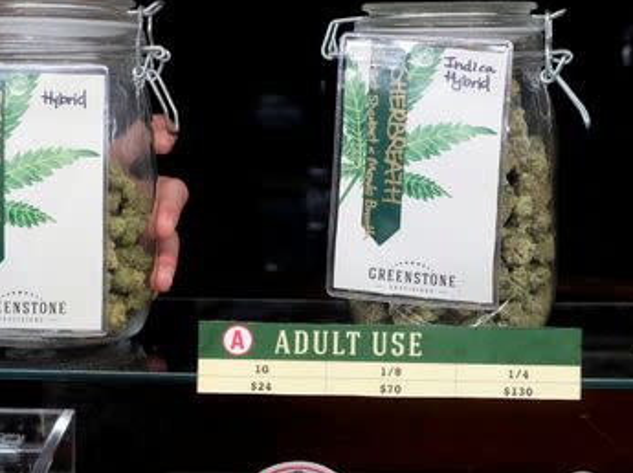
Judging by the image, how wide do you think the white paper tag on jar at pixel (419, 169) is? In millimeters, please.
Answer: Edge to edge, the white paper tag on jar at pixel (419, 169) spans 80 mm.
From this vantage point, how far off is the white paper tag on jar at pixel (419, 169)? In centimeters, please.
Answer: Seen from the camera, the white paper tag on jar at pixel (419, 169) lies at a depth of 117.1 cm.
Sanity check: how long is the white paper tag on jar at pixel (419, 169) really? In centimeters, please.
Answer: The span of the white paper tag on jar at pixel (419, 169) along its longest direction is 12.6 cm.
